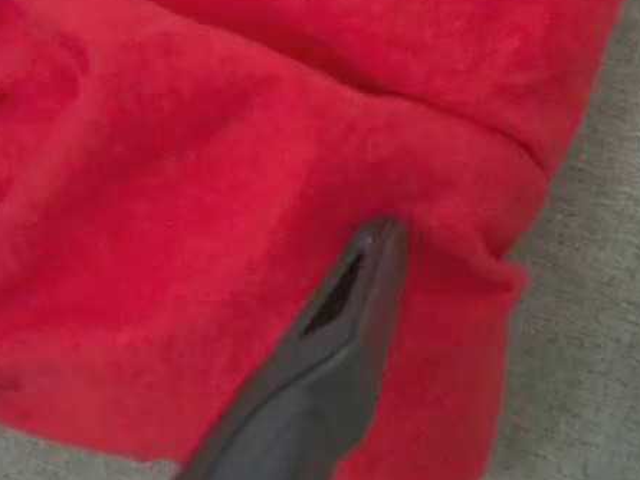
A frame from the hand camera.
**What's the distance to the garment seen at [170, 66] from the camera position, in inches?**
approximately 5.2 in

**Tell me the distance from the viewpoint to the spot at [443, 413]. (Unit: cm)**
approximately 13.2 cm

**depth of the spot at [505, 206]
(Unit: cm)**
approximately 12.2 cm

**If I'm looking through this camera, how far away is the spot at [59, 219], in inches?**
approximately 5.7 in

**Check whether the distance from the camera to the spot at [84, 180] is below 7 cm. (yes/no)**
no

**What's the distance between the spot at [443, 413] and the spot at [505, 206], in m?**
approximately 0.039 m

